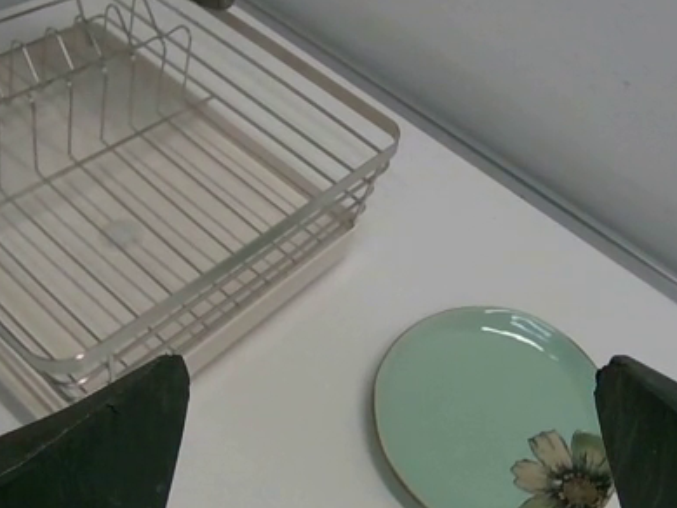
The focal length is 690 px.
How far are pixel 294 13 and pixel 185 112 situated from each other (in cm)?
29.4

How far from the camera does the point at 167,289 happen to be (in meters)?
0.550

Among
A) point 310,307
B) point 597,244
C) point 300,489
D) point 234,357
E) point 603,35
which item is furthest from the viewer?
point 597,244

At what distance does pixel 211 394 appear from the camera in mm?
517

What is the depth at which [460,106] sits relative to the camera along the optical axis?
784 mm

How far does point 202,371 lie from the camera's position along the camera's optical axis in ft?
1.733

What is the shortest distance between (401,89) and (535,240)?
0.281 metres

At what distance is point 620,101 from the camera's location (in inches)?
25.34

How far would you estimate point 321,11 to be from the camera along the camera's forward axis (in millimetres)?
864

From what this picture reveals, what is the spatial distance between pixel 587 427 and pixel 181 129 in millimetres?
452

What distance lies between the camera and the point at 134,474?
0.122 metres

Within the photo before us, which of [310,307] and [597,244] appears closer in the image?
[310,307]

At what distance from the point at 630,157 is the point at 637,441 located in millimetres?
610

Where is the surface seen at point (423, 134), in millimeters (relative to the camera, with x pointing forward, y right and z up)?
(744, 94, 130)

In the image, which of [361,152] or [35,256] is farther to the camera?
[361,152]

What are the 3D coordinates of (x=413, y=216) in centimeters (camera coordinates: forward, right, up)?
(66.1, 7.3, 3.6)

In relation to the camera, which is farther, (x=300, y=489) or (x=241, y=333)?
(x=241, y=333)

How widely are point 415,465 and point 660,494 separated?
1.293ft

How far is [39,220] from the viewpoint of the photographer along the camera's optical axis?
58.4 cm

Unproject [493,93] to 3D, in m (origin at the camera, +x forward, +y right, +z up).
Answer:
(0.742, 0.170, 0.176)

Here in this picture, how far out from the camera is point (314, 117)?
706mm

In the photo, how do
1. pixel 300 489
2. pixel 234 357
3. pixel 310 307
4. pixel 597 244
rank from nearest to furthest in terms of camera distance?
pixel 300 489
pixel 234 357
pixel 310 307
pixel 597 244

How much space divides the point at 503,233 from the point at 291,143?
0.734 feet
